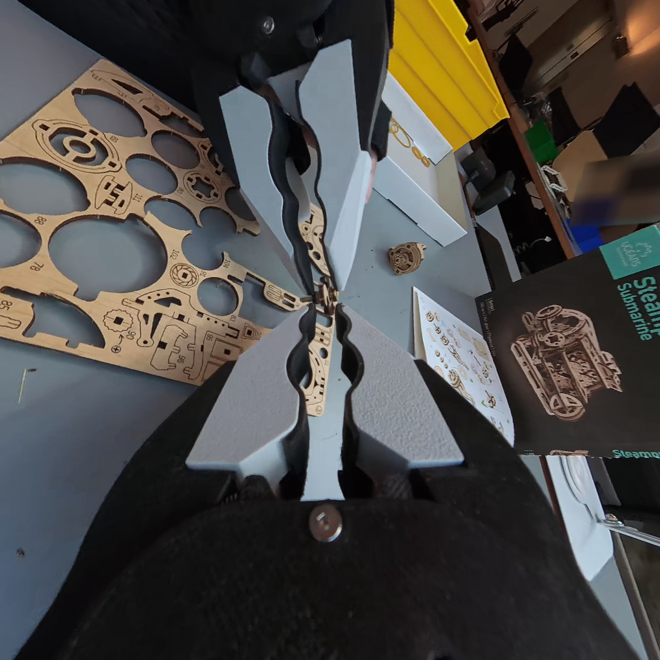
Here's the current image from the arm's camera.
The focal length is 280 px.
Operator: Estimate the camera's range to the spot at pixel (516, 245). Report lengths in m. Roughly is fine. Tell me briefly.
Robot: 1.76 m from the camera.
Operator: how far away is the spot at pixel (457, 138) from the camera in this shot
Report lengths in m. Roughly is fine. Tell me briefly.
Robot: 0.45 m, roughly.
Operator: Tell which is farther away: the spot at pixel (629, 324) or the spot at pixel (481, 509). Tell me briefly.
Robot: My answer is the spot at pixel (629, 324).
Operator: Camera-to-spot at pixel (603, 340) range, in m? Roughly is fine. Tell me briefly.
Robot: The spot at pixel (603, 340) sits about 0.27 m away.
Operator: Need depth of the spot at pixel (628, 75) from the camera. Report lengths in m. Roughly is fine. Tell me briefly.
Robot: The camera is 4.31 m from the spot at pixel (628, 75).
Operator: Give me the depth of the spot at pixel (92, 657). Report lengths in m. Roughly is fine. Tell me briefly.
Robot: The depth is 0.04 m.
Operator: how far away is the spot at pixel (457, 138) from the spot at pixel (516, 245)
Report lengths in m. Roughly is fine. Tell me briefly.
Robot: 1.65 m or so.
